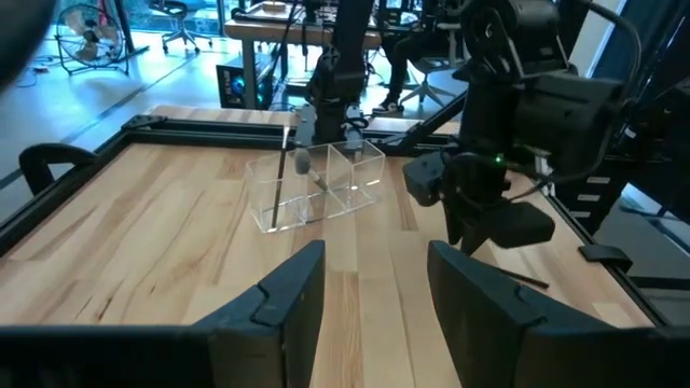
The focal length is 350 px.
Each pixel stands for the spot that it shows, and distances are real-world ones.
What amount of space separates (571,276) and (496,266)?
0.307 ft

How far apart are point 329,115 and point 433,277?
21.18 inches

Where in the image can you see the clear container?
(318, 184)

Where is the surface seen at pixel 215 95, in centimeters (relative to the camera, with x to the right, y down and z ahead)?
(-117.6, -90.9, 309.6)

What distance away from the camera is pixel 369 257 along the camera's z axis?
43.7 cm

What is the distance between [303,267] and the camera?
84 mm

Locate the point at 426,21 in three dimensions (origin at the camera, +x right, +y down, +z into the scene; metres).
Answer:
(0.590, -1.317, 2.592)

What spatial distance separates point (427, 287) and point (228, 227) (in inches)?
10.45

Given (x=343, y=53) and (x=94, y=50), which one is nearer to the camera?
(x=343, y=53)

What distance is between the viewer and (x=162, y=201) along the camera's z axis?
1.644 feet

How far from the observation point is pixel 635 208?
7.077 ft

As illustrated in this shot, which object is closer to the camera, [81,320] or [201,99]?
[81,320]

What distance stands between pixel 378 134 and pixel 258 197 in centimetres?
28.9

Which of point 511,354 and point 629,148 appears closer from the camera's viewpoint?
point 511,354

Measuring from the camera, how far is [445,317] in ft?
0.303

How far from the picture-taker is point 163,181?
54.0 cm

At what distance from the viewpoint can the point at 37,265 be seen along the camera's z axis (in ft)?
1.271

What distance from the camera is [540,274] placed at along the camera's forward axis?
1.418 ft
